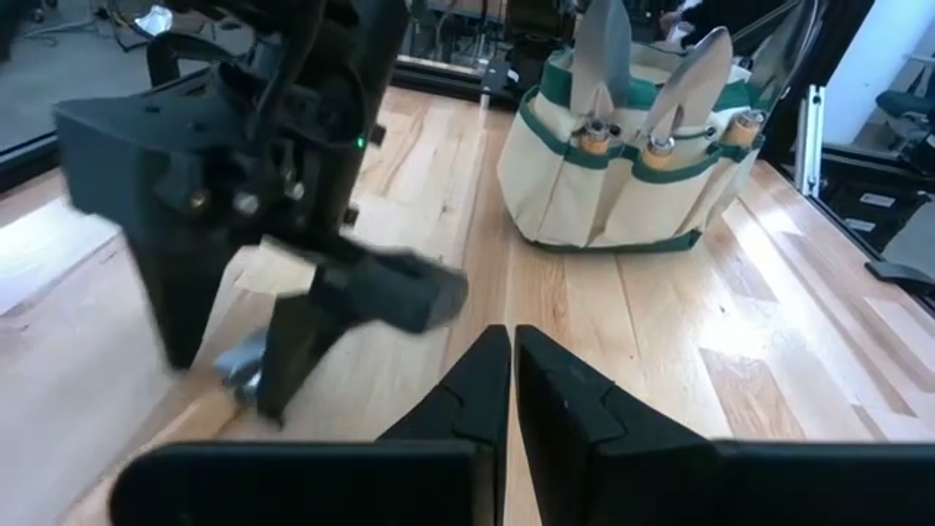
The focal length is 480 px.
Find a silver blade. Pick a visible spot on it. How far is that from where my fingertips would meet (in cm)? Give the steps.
Where the fingertips would meet: at (514, 350), depth ~ 11.0 cm
Silver blade: at (602, 35), depth ~ 28.0 cm
Forward = object depth - fingertip depth = 28.0 - 11.0 = 17.0 cm
Right of the fingertips ~ 6.8 cm
Down from the fingertips ~ -15.7 cm
Total distance = sqrt(forward**2 + right**2 + down**2) = sqrt(17.0**2 + 6.8**2 + (-15.7)**2) = 24.1 cm
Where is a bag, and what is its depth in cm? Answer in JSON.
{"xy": [589, 202], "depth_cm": 35.0}
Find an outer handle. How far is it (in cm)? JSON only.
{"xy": [212, 409], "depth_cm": 23.0}
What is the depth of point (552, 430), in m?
0.073
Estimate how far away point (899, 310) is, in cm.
41.9
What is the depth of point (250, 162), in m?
0.162
